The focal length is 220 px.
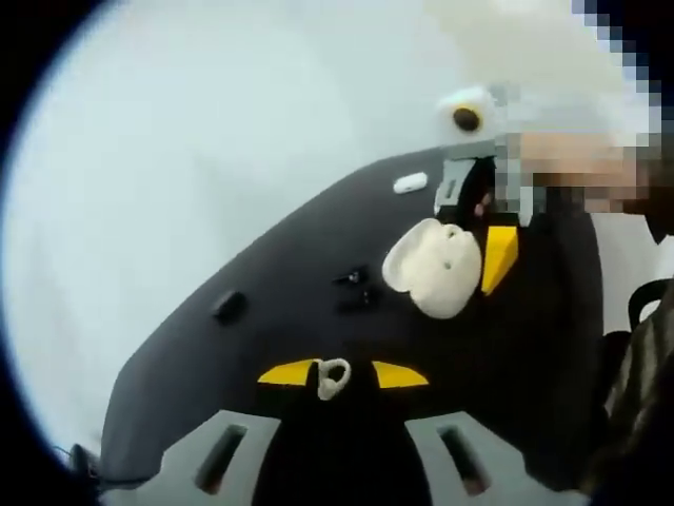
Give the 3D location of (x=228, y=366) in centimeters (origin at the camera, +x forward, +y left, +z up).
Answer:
(18.0, 11.5, -10.5)

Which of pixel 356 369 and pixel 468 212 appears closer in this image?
pixel 356 369

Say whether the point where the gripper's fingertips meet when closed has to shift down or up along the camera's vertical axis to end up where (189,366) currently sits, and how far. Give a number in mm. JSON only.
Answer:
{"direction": "down", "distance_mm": 84}

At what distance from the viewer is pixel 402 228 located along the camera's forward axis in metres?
0.247

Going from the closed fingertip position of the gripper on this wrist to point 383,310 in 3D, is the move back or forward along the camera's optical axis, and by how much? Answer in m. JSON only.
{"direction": "forward", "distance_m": 0.034}

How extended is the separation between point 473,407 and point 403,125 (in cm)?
74.0

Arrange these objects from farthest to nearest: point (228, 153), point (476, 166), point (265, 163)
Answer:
point (265, 163) → point (228, 153) → point (476, 166)

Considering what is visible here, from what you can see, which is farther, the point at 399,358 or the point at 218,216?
the point at 218,216

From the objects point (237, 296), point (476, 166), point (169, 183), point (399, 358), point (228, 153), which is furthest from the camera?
point (228, 153)

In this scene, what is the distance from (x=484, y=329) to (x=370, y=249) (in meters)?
0.157

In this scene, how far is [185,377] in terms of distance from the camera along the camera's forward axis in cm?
18.9

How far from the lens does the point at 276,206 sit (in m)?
0.621

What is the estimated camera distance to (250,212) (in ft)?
1.885

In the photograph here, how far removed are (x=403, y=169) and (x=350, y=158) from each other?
0.317 metres

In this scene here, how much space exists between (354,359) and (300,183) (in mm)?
620

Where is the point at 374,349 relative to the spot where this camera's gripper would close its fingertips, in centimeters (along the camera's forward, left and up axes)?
(0.9, -2.2, -0.6)

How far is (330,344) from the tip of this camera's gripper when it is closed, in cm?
3.3

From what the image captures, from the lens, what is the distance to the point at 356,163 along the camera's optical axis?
0.761 metres

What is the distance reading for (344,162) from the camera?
2.408 ft

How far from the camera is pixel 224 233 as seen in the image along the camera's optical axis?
54.0cm

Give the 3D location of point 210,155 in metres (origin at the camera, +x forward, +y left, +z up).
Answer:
(0.464, 0.357, 0.278)

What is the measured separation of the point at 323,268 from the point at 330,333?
105 millimetres

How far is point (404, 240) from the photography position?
0.481ft

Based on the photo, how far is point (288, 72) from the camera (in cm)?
52.0

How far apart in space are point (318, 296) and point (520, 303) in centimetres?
17.3

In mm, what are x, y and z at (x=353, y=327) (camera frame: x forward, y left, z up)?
(159, -6, -49)

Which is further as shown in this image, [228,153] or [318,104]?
[318,104]
